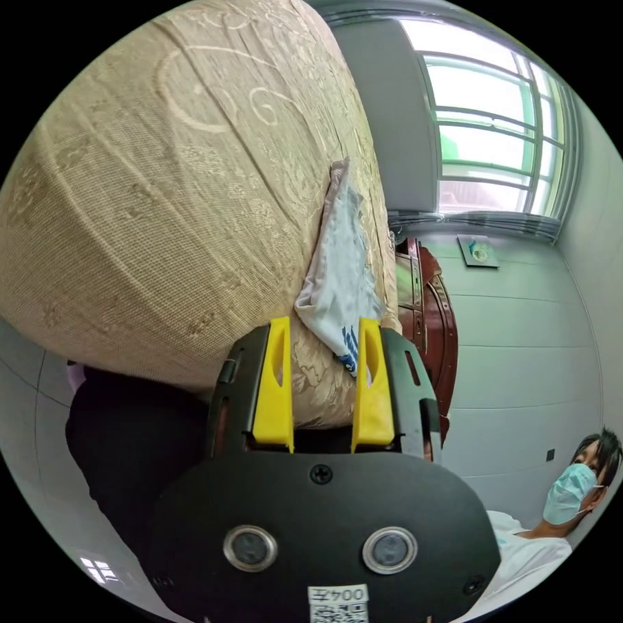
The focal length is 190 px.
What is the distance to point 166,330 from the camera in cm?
18.6

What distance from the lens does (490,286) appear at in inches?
118.09

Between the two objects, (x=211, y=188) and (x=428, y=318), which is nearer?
(x=211, y=188)

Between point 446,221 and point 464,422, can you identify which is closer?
point 464,422

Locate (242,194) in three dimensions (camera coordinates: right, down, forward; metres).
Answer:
(-0.106, -0.180, 0.261)

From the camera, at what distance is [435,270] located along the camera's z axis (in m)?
3.559

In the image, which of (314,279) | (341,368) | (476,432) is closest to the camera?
(314,279)

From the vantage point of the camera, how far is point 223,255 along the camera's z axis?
9.37 inches

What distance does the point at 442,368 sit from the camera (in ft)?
8.492

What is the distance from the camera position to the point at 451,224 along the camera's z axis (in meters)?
3.853

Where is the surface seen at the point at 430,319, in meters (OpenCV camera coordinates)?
(2.076, 0.106, 3.018)

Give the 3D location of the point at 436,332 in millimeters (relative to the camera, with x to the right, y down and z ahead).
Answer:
(2107, 334, 2876)

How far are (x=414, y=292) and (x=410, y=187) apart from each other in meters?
2.516

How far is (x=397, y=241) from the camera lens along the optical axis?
4131 mm

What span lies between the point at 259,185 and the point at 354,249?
25.93 inches

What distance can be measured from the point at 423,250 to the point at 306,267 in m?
4.498

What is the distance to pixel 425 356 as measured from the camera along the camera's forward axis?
2552 millimetres

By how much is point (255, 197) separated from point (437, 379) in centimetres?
329.4

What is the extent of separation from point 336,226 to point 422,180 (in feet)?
14.571

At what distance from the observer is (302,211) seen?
44.7cm

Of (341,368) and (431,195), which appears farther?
(431,195)

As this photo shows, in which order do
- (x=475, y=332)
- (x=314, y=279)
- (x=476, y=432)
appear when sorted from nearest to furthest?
(x=314, y=279) → (x=476, y=432) → (x=475, y=332)

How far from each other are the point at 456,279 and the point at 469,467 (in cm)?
359.4
